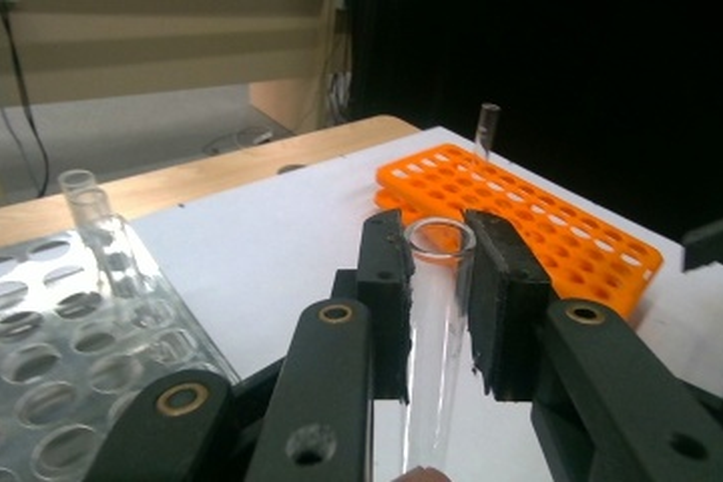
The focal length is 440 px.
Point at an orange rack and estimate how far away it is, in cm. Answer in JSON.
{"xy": [601, 264], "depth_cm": 34.8}
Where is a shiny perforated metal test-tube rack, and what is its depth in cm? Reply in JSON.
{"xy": [69, 346], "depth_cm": 18.5}
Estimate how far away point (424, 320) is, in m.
0.095
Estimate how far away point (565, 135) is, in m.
1.130
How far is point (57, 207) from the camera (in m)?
0.397
